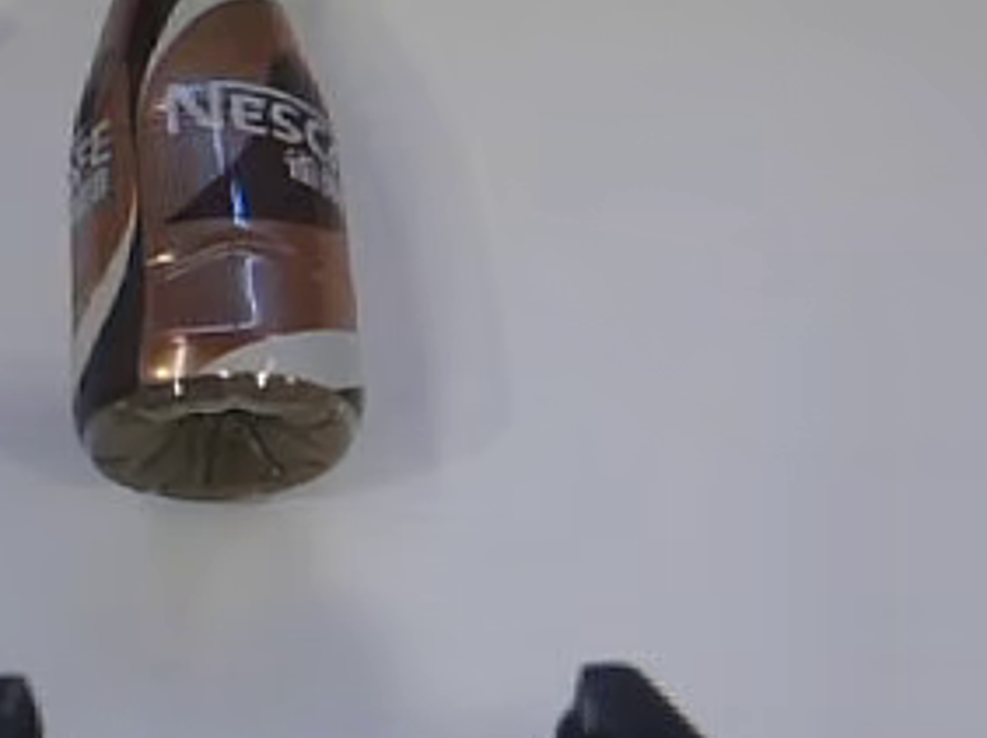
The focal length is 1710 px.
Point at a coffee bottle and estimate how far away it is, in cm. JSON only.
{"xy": [218, 358], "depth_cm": 31.9}
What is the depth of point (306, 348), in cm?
32.5
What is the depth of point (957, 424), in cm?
37.6
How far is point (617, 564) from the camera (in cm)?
36.3
